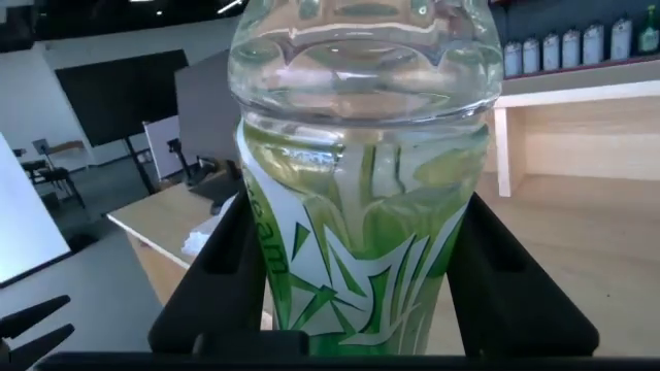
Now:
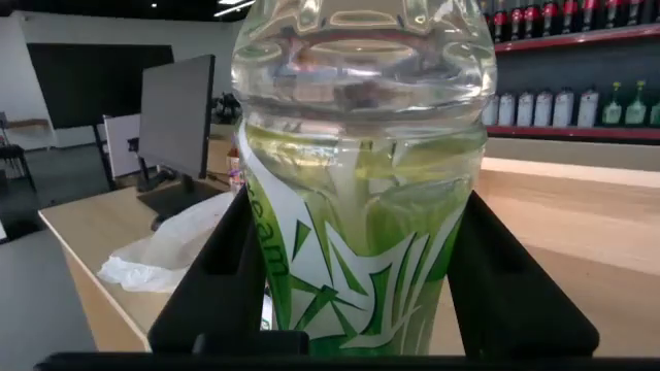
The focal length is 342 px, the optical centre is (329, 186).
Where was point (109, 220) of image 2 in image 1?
[170, 213]
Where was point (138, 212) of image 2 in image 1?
[195, 202]
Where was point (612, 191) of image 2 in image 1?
[650, 107]
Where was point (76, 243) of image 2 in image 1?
[149, 235]
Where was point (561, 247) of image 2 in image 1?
[603, 172]
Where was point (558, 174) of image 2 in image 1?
[593, 98]
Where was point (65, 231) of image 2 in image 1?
[136, 227]
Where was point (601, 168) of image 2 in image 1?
[636, 84]
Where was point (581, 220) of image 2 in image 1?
[620, 141]
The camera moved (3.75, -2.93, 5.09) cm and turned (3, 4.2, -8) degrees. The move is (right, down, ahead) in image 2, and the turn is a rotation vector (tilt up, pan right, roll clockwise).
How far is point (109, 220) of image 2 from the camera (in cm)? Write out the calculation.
In image 1: (170, 213)
Lens distortion: small
With the camera's turn undone = (170, 213) rotated by (-3, -4.2, 8) degrees = (134, 207)
Parallax in x = 134 - 109 = 25 px
Pixels from centre = 134 - 329 = -195 px
Depth = (focal length * move right - pixels from centre * move ahead) / parallax = (342 * 3.75 - (-195) * 5.09) / 25 = (1282.5 - (-992.55)) / 25 = 2275.05 / 25 = 91.0 cm
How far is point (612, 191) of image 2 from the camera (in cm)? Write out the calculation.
In image 1: (650, 107)
Lens distortion: small
With the camera's turn undone = (650, 107) rotated by (-3, -4.2, 8) degrees = (610, 170)
Parallax in y = 170 - 191 = -21 px
Pixels from centre = 170 - 186 = -16 px
Depth = (focal length * move down - pixels from centre * move ahead) / parallax = (342 * (-2.93) - (-16) * 5.09) / (-21) = (-1002.06 - (-81.44)) / (-21) = -920.62 / (-21) = 43.8 cm
